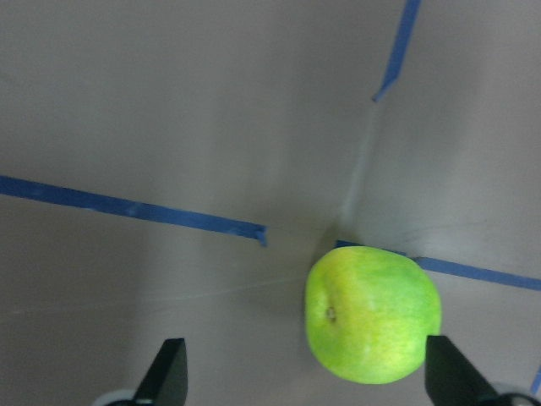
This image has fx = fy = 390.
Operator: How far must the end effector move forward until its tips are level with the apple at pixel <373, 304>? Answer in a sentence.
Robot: Measured along the approach axis, the fingertips are short of the apple at pixel <373, 304> by 4.9 cm.
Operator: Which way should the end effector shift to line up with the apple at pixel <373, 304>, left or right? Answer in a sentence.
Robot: Compared with the jaws, the apple at pixel <373, 304> is off to the right.
